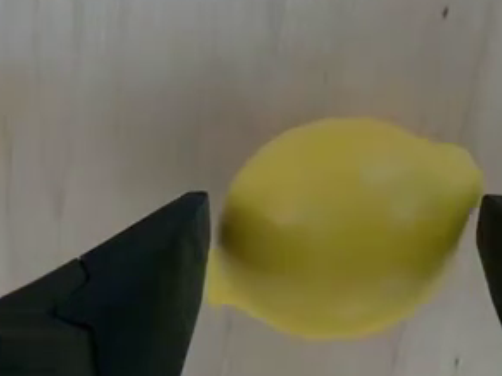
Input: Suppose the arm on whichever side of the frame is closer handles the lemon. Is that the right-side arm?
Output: Yes
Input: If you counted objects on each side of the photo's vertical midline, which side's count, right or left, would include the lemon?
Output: Right
